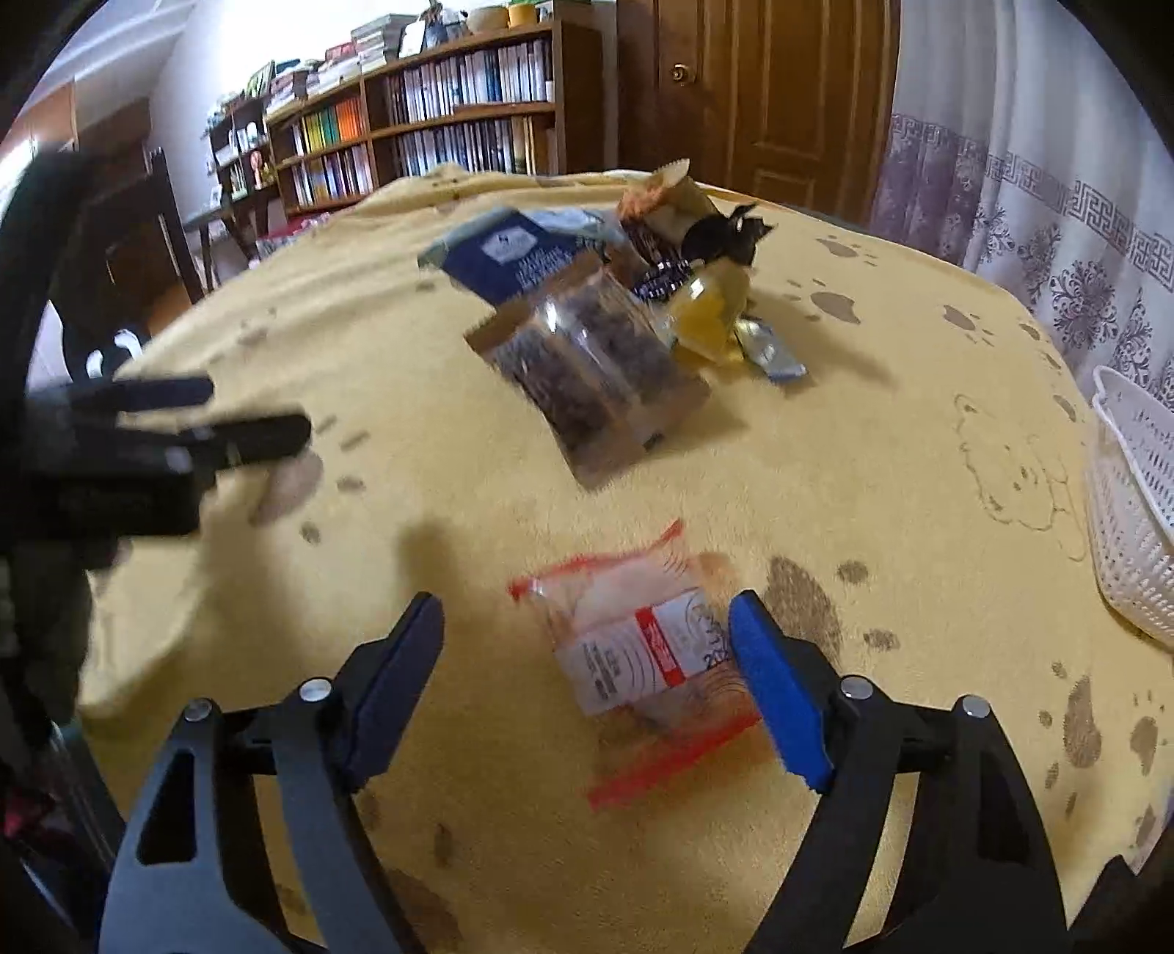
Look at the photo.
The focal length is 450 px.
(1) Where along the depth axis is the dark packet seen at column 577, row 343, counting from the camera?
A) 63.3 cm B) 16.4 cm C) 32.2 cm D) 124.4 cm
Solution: B) 16.4 cm
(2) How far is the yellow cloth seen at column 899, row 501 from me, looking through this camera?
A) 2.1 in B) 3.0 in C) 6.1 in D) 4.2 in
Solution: C) 6.1 in
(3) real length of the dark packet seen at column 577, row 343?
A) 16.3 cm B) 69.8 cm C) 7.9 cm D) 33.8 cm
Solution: C) 7.9 cm
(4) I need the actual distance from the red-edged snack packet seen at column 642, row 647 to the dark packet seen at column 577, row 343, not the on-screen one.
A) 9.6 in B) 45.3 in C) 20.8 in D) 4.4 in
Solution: D) 4.4 in
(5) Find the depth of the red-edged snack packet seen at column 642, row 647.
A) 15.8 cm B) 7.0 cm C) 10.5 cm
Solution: C) 10.5 cm
